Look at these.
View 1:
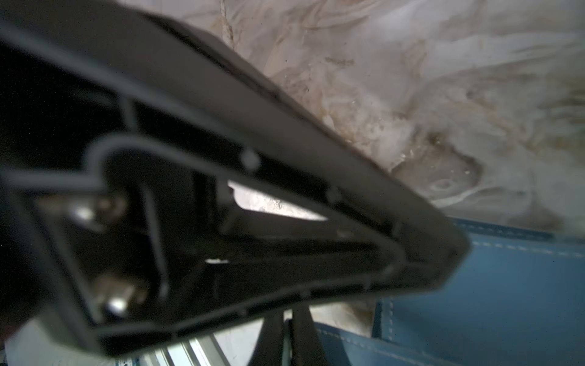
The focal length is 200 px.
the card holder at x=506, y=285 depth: 85 mm.
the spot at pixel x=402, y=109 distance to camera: 106 mm.
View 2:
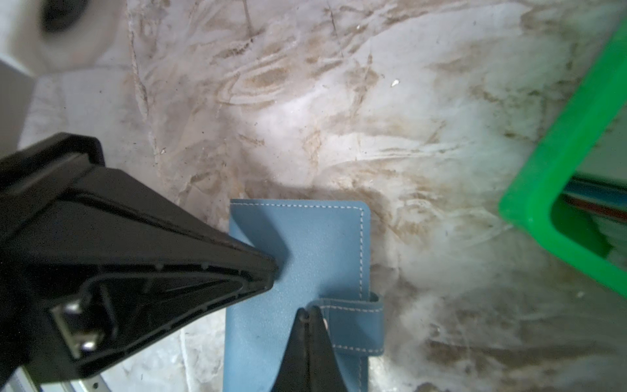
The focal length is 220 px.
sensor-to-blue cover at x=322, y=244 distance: 100 mm.
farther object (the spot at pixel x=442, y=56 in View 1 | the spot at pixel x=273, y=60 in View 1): The spot at pixel x=273, y=60 in View 1.
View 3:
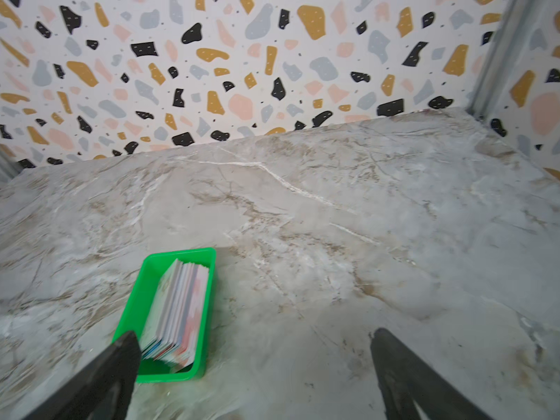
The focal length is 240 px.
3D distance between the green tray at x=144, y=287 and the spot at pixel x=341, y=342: 228 mm.
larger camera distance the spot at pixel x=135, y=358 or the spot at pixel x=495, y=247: The spot at pixel x=495, y=247.
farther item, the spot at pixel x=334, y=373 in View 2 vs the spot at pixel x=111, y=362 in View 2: The spot at pixel x=111, y=362 in View 2.
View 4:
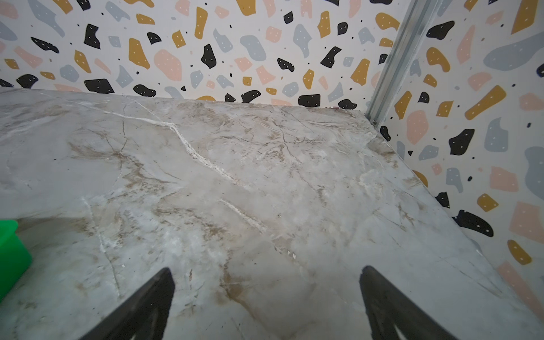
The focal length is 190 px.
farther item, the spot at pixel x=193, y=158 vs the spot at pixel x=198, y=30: The spot at pixel x=198, y=30.
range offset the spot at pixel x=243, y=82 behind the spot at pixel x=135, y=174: 195 mm.
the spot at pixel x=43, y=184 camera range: 232 mm.
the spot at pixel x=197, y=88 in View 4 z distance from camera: 455 mm.
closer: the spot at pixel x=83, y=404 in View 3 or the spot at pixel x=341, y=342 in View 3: The spot at pixel x=83, y=404 in View 3.
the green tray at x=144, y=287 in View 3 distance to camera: 268 mm.
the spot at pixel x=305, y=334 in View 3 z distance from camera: 249 mm.
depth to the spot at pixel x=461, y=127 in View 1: 95 mm.
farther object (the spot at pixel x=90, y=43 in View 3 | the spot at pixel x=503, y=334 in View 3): The spot at pixel x=90, y=43 in View 3.
